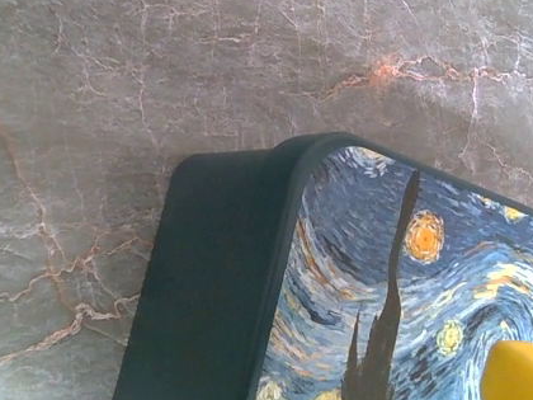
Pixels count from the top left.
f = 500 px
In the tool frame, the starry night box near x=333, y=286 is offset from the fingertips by 21 mm right, 6 mm up and 16 mm forward.
